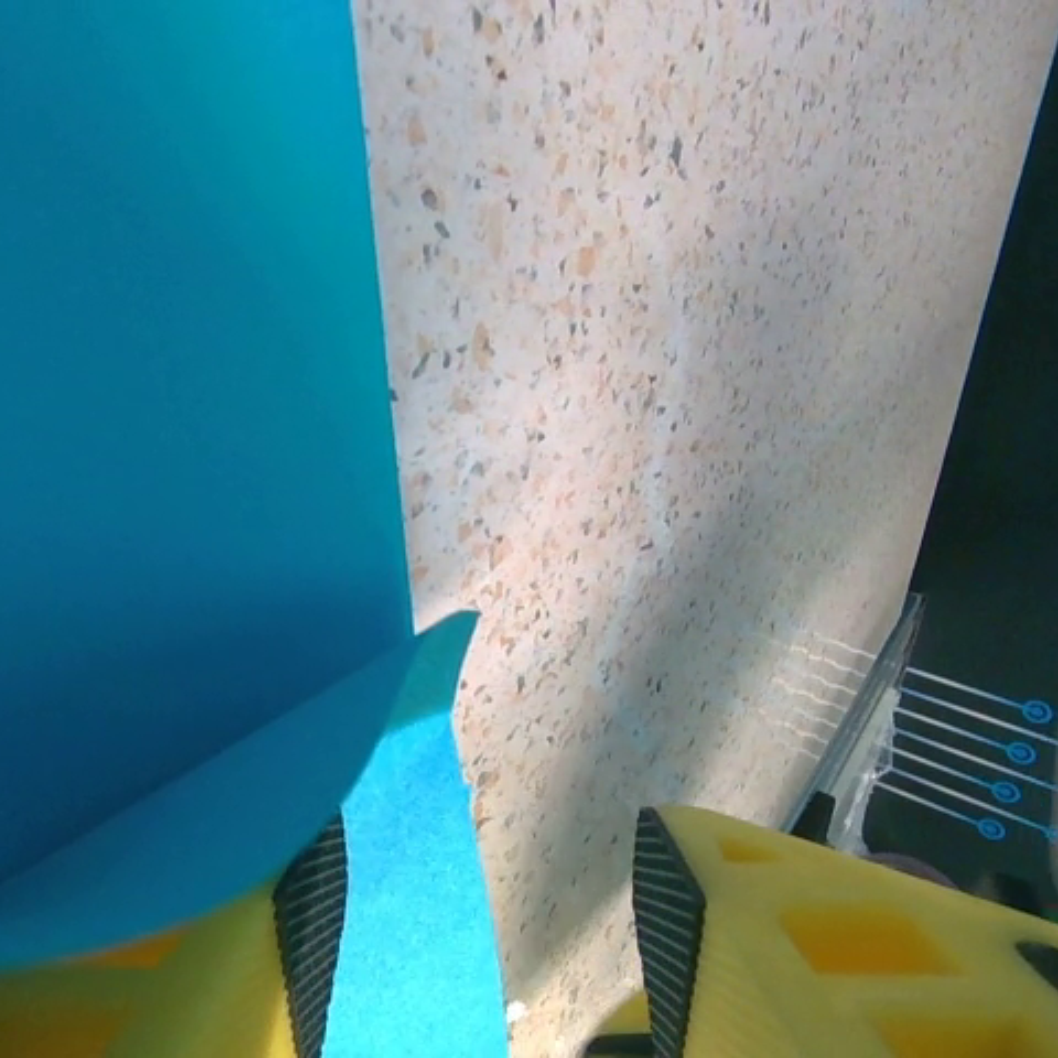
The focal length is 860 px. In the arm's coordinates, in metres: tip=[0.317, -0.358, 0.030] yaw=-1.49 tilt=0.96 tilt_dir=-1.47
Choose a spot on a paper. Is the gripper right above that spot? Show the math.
Paper: at (60, 441)
Where the gripper would land: (365, 775)
Gap right in the image ≈ -0.027 m
Gap up in the image ≈ 0.050 m
Image right, in the arm's axes = (cos(yaw), sin(yaw)) = (cos(-1.49), sin(-1.49)) = (0.081, -0.997)
Image up, in the arm's axes = (-sin(yaw), cos(yaw)) = (0.997, 0.081)
Move = gap right × image right + gap up × image up = -0.027 × (0.081, -0.997) + 0.050 × (0.997, 0.081) = (0.048, 0.031) m
Goal = tip + move = (0.317, -0.358) + (0.048, 0.031) = (0.365, -0.327) m
Distance to move = √(0.048² + 0.031²) = 0.057 m
Lined up (within 0.02 m)? 0.057 ≥ 0.02, so no
